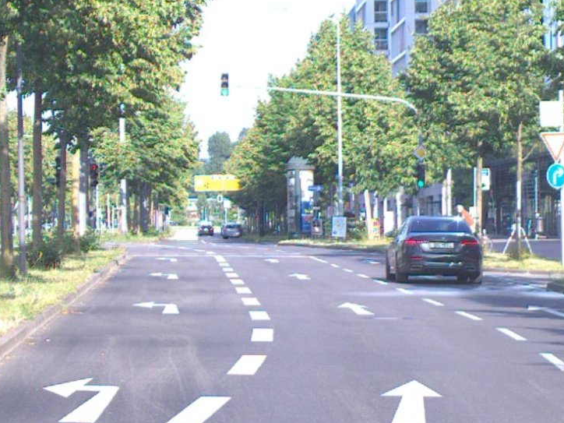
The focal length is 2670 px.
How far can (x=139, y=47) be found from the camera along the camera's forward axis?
4935cm

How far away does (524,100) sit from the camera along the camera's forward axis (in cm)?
6878

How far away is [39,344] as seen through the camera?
29.1 m

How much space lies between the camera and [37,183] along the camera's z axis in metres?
49.4

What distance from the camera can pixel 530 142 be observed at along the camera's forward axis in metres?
78.5

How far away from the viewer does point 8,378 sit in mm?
23808
